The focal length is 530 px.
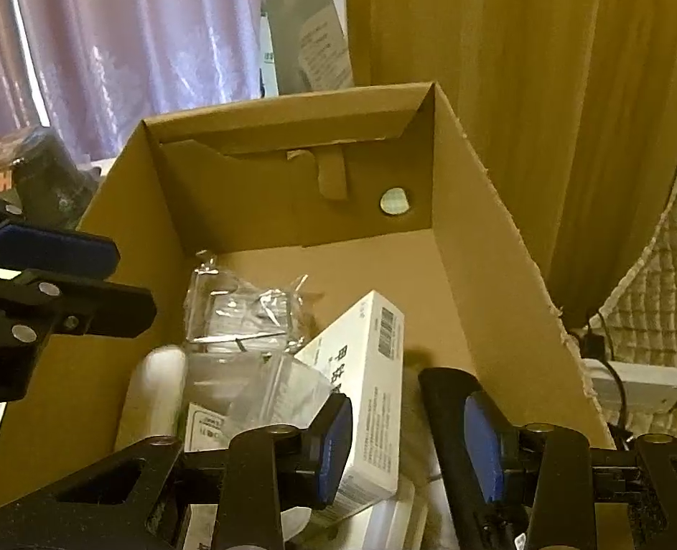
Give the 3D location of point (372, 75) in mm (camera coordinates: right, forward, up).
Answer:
(34, 576, 224)

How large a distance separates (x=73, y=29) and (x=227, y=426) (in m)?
1.399

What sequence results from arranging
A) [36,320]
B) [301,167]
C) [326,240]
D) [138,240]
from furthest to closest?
[326,240]
[301,167]
[138,240]
[36,320]

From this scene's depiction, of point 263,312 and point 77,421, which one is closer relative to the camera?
point 77,421

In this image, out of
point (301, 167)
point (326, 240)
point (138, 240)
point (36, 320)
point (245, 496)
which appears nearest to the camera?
point (245, 496)

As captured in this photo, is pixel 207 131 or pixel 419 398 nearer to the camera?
pixel 419 398

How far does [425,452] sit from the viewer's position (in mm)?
266

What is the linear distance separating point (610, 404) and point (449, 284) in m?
0.389

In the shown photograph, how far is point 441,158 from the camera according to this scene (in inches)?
13.94

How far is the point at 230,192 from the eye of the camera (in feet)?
1.286

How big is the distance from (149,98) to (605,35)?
122.2 centimetres

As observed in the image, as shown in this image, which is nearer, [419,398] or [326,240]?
[419,398]

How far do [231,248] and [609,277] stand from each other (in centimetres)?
68.7

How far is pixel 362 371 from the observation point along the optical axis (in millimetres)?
242

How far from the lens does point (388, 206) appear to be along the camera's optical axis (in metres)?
0.410

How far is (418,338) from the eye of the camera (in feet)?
1.149

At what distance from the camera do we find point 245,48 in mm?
1314

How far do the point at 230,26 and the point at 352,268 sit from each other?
1.115 m

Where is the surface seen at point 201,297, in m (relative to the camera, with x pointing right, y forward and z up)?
(-0.093, 0.354, -0.015)

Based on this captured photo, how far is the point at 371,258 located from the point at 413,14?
30.0 centimetres

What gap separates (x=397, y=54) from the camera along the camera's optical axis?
0.563 m

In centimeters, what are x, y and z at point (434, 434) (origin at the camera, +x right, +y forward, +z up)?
(5.0, 27.3, -8.4)

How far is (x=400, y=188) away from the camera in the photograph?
1.312 ft
